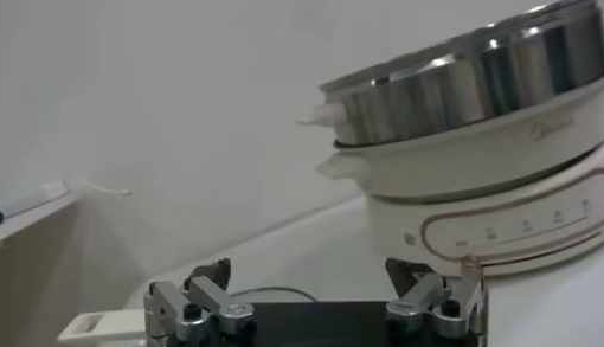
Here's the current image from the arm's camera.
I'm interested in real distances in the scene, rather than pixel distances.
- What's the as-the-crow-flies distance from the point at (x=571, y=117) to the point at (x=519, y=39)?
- 0.079 m
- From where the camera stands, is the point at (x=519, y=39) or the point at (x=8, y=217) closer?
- the point at (x=519, y=39)
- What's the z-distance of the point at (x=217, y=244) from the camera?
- 0.798 m
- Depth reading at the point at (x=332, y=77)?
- 0.742 m
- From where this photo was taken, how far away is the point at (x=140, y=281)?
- 0.796 m
